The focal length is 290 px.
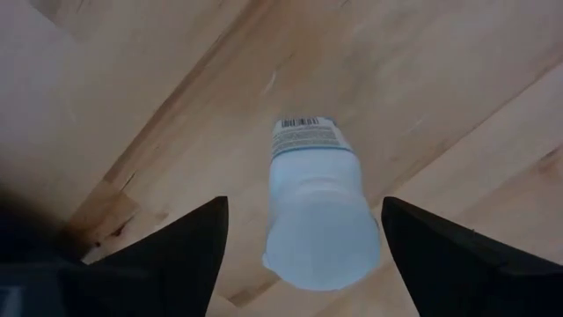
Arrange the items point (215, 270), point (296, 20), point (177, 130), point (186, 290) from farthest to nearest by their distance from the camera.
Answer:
point (177, 130) → point (296, 20) → point (215, 270) → point (186, 290)

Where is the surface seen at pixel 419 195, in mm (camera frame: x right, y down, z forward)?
(88, 23, 184)

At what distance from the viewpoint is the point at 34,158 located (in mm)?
170

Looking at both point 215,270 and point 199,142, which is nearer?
point 215,270

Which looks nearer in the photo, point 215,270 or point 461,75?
point 215,270

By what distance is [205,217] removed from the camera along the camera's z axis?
0.084 m

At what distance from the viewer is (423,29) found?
14.4 centimetres

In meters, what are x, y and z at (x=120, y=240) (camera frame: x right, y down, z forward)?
(-0.114, 0.055, 0.196)

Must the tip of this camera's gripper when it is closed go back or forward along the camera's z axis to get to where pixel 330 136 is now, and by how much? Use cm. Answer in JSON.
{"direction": "forward", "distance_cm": 1.8}

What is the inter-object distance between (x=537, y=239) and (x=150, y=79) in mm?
274

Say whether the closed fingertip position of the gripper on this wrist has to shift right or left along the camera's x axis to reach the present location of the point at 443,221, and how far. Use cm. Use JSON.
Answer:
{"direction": "right", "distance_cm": 3.7}

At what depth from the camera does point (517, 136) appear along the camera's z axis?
6.61 inches

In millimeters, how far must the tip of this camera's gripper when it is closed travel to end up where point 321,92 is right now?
74

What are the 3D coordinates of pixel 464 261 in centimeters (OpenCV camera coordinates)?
(4.2, 2.3, 6.5)

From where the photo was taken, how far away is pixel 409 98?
15.8 centimetres

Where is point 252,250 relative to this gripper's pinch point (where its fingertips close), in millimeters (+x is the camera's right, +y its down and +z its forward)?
(-32, 44, 91)

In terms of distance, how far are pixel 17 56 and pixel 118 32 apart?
56 mm

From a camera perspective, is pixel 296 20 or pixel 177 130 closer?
pixel 296 20

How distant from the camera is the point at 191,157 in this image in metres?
0.171

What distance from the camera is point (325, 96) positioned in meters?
0.157

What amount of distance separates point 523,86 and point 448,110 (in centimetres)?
4.1

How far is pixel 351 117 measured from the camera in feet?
0.533

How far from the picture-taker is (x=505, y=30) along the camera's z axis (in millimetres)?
144

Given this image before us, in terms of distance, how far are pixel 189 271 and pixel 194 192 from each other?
11.5cm

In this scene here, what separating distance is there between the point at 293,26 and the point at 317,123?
0.050m

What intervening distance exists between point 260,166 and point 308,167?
0.241 feet

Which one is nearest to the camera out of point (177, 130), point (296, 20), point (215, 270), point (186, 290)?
point (186, 290)
